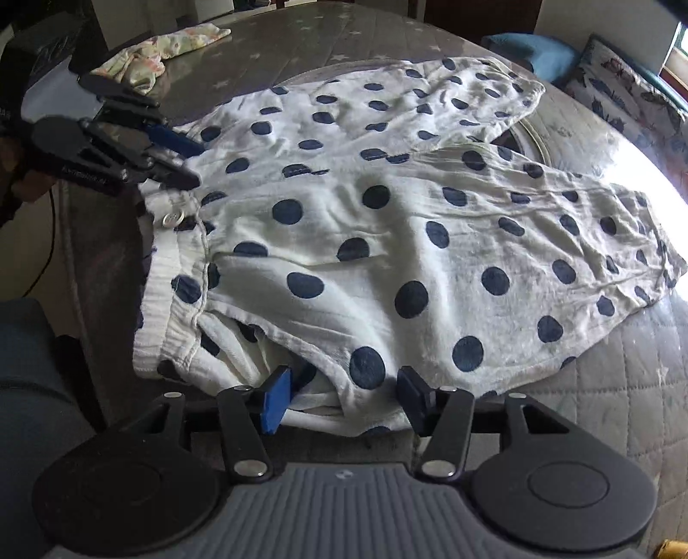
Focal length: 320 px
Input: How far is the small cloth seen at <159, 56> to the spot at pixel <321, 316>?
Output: 56.0 cm
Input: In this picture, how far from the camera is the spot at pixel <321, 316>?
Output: 17.3 cm
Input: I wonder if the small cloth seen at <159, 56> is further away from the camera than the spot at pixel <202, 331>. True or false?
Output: True
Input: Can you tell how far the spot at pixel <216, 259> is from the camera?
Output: 19.0 cm
